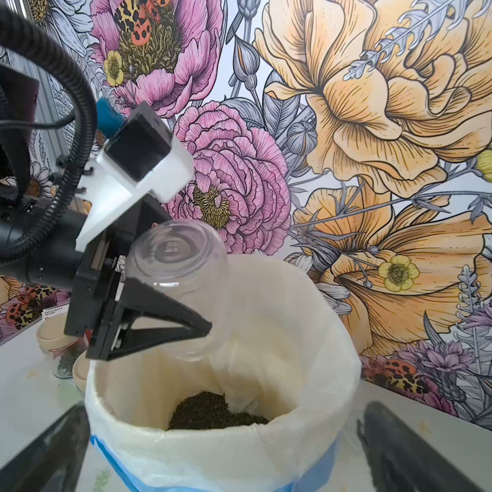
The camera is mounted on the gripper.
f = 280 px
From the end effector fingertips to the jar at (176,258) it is 5.8 in.
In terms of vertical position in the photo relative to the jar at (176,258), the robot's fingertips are further down.
